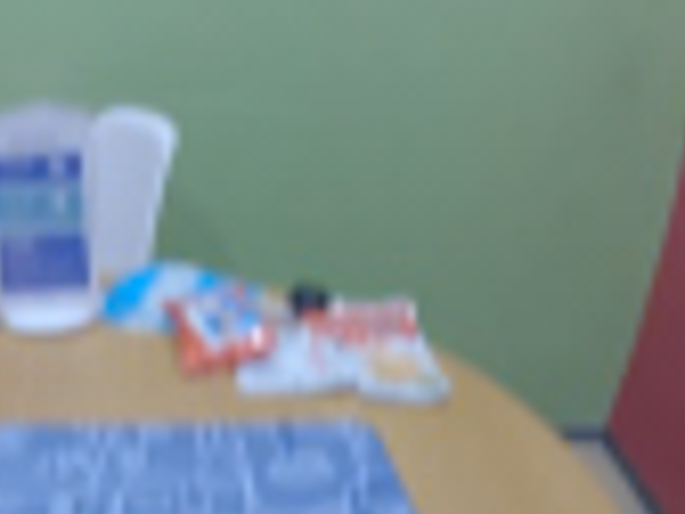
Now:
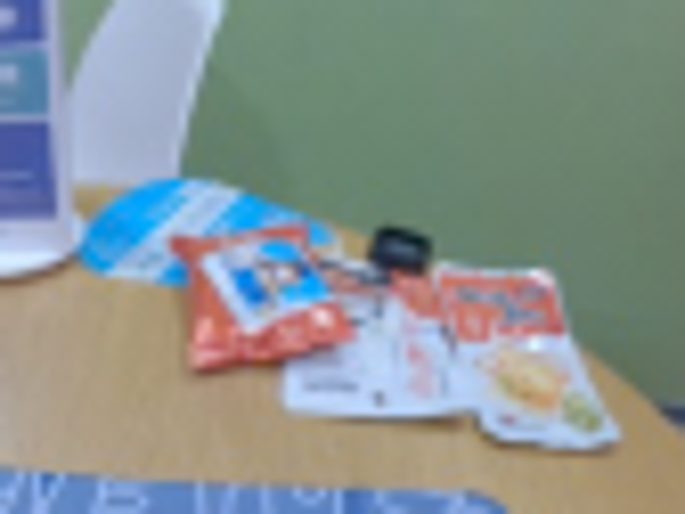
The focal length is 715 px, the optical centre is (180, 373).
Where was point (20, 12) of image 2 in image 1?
[67, 161]
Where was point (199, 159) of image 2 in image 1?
[168, 251]
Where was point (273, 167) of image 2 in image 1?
[219, 253]
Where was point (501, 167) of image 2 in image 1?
[407, 239]
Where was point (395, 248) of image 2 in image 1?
[304, 296]
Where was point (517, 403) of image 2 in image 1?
[384, 378]
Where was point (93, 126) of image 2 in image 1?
hidden
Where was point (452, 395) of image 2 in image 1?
[341, 377]
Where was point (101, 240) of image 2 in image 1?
[116, 305]
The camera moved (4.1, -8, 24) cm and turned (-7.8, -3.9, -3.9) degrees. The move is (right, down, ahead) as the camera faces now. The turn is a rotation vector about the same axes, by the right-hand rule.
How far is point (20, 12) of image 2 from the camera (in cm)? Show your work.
In image 1: (67, 161)
Lens distortion: too large to triangulate
Estimated depth: about 34.5 cm
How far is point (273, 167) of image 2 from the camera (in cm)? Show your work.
In image 1: (219, 253)
Lens distortion: too large to triangulate
Estimated depth: about 119.9 cm
